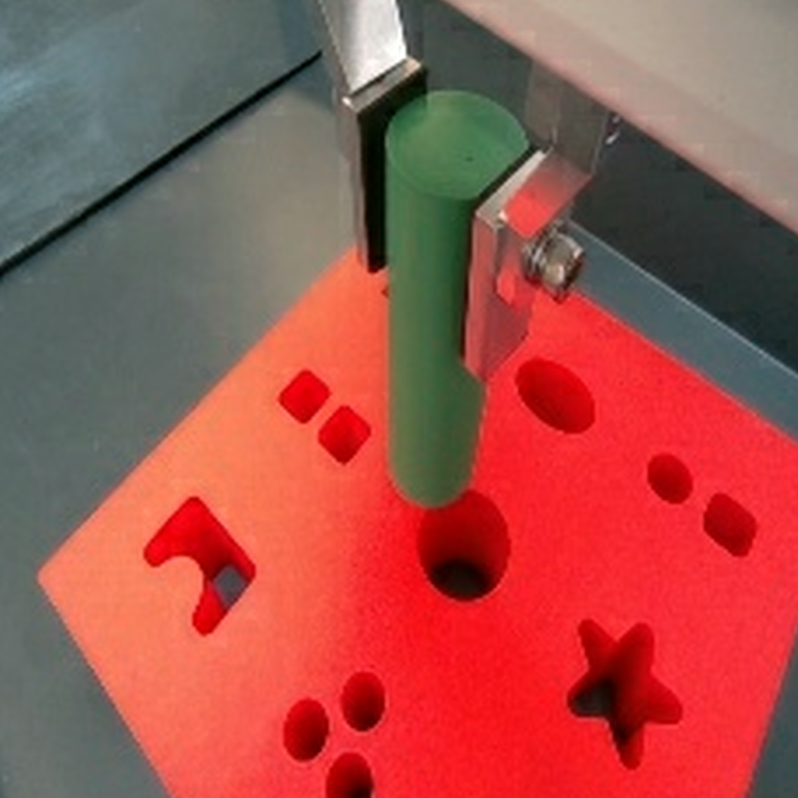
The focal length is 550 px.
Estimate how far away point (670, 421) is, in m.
0.23
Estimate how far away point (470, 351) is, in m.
0.14
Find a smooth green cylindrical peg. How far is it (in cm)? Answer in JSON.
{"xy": [446, 152], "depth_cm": 12.4}
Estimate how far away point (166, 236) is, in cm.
37.2
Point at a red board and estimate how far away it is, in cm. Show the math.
Pixel: (596, 638)
Endpoints: (91, 518), (791, 636)
Size in the image = √((791 − 91)² + (636 − 518)²) = 710 px
Actual size ≈ 26.7 cm
Depth = focal length × actual size ÷ size in the image = 550 × 26.7 ÷ 710 = 20.7 cm
